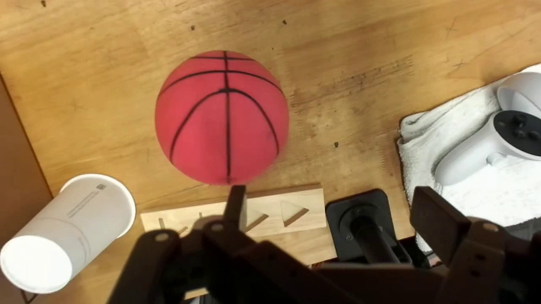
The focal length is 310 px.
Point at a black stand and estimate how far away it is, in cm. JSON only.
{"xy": [368, 228], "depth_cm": 35.9}
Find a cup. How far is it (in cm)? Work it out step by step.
Location: (76, 223)
Edges: (42, 209), (93, 259)
Size in the image = sqrt((93 - 42)^2 + (259 - 209)^2) = 71 px
Physical size ≈ 6.8 cm
Distance = focal length * physical size / size in the image = 310 * 6.8 / 71 = 29.7 cm
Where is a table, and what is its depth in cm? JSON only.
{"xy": [380, 50], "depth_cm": 32.5}
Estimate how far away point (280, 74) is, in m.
0.33
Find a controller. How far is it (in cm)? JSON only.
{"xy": [474, 163], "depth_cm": 34.0}
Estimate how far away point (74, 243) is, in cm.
27.3
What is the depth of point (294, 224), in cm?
37.1
